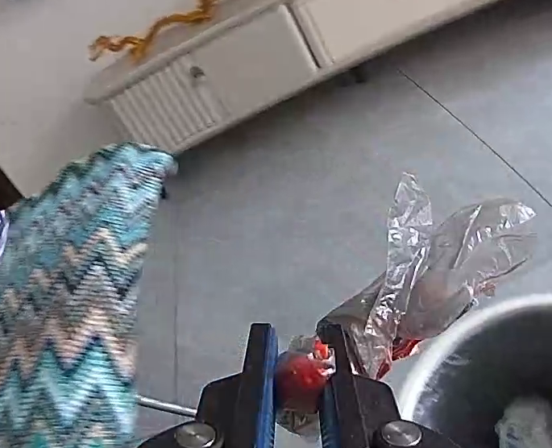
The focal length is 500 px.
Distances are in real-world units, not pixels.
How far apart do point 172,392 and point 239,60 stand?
2.997 ft

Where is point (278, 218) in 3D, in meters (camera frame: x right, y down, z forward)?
(0.006, -0.012, 1.193)

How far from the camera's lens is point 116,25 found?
148.2 centimetres

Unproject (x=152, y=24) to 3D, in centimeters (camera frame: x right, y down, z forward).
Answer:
(-40.5, -64.5, 149.1)

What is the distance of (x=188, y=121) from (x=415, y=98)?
0.663 meters

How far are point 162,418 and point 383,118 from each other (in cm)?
94.6

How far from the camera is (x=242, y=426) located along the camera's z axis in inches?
3.31

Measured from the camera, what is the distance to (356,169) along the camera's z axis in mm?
1199

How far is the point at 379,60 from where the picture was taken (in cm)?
162.0

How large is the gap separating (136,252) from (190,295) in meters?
0.688

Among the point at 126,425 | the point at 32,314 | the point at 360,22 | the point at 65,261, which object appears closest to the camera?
the point at 126,425

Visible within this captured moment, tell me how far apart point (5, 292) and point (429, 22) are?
135.9 cm

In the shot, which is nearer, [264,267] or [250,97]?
[264,267]

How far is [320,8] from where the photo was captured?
51.67 inches

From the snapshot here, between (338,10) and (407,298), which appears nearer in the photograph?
(407,298)

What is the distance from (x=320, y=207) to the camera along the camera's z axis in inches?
45.21

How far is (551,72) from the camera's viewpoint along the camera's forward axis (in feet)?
3.682

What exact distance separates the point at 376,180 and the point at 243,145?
0.588m

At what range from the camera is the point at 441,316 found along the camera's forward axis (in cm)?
13.9

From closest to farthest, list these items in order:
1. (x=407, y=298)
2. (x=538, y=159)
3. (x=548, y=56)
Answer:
1. (x=407, y=298)
2. (x=538, y=159)
3. (x=548, y=56)

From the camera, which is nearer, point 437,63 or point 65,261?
point 65,261

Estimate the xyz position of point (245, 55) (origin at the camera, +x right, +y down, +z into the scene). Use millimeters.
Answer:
(-89, -478, 1355)

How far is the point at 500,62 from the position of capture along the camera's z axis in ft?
4.163
